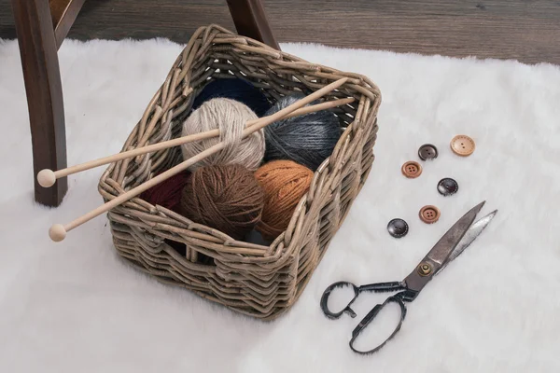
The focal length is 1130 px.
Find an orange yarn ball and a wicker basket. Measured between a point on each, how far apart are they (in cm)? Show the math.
Orange yarn ball: pixel (281, 194), depth ≈ 129.9 cm
Wicker basket: pixel (211, 246), depth ≈ 121.3 cm
Gap across the image ≈ 9.3 cm
Depth gap = 129.9 - 121.3 = 8.6 cm
Total distance = √(gap across the image² + depth gap²) = √(9.3² + 8.6²) = 12.7 cm
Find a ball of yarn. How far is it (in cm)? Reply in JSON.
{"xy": [223, 199], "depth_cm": 125.6}
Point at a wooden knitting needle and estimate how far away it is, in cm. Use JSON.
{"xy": [91, 164], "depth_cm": 122.0}
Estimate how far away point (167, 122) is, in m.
1.34
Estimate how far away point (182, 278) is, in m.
1.33
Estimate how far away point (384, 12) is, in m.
1.74
